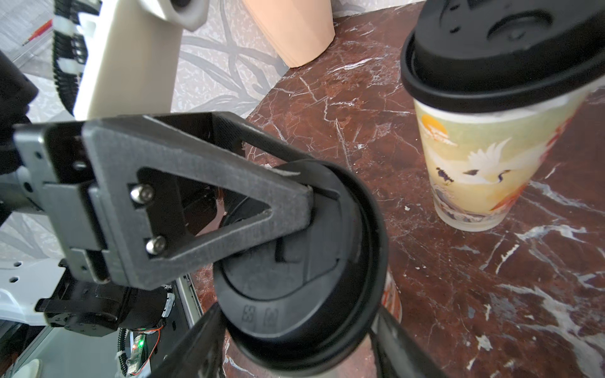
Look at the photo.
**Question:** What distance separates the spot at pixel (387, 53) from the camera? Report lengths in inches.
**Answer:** approx. 16.8 inches

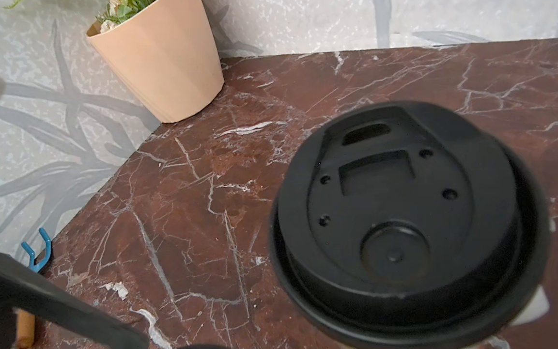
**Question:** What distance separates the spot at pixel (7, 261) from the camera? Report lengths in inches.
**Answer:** approx. 4.8 inches

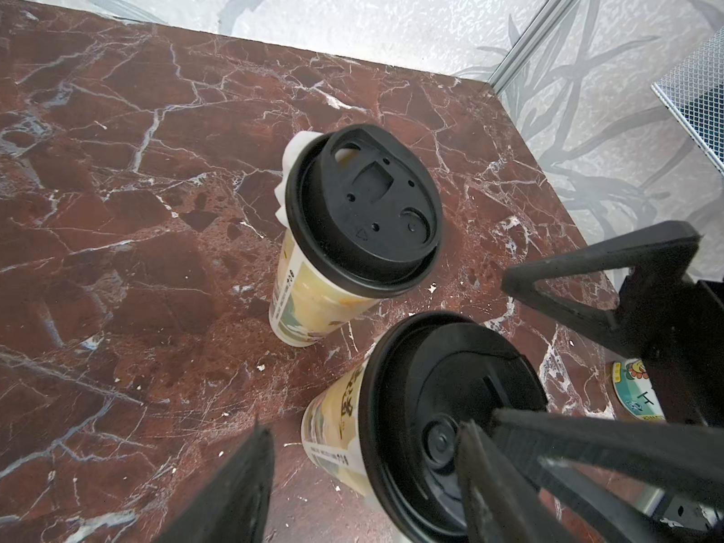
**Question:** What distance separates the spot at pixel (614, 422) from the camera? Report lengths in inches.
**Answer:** approx. 3.3 inches

